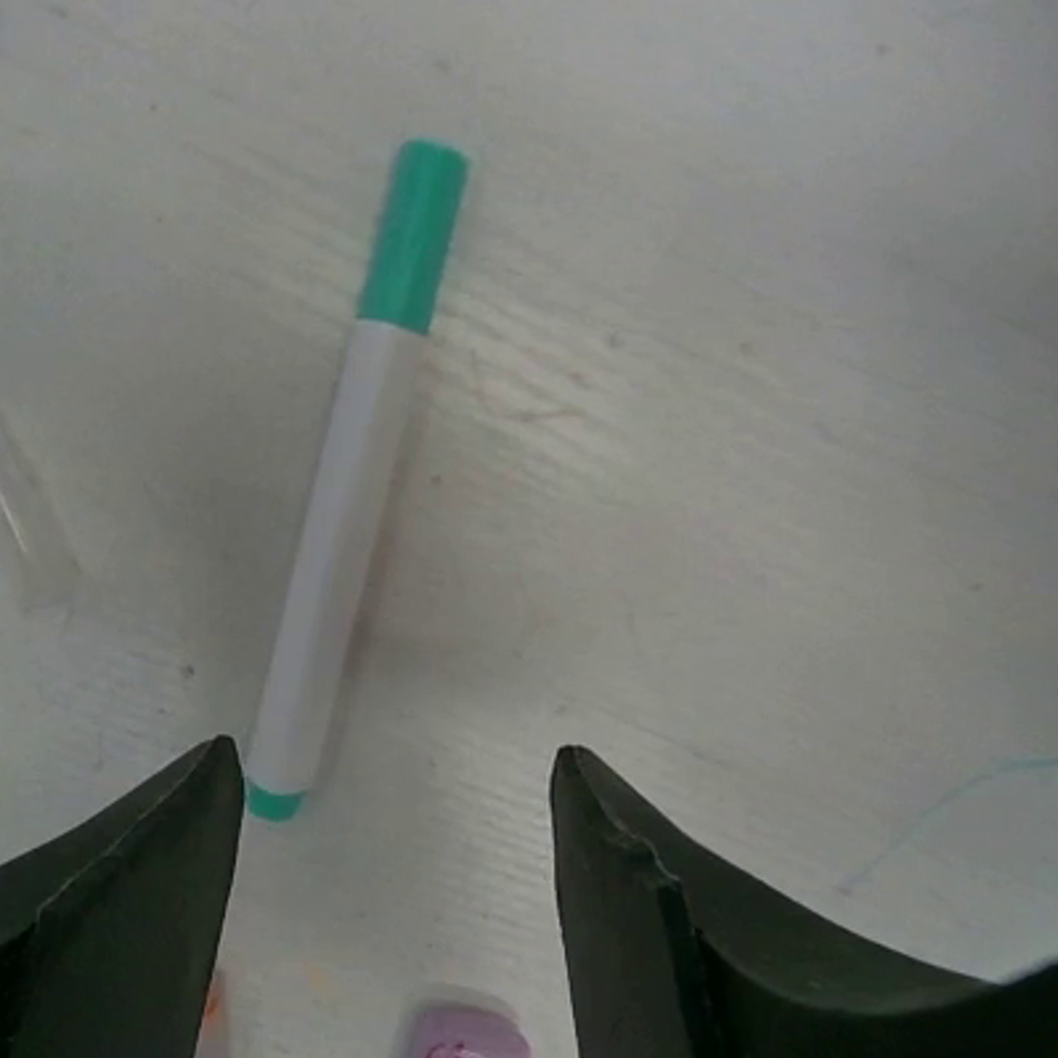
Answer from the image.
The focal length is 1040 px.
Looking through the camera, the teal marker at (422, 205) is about 17.5 cm away.
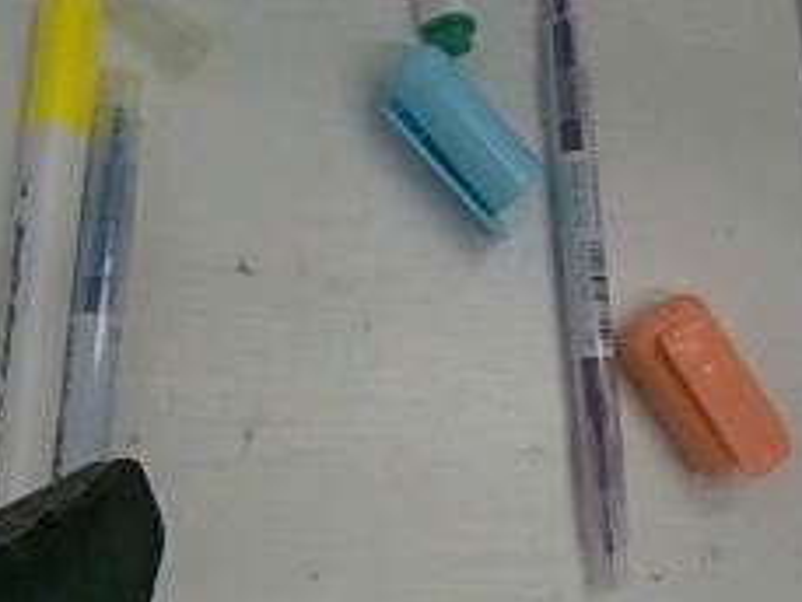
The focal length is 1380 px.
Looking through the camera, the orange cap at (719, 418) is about 31.5 cm away.
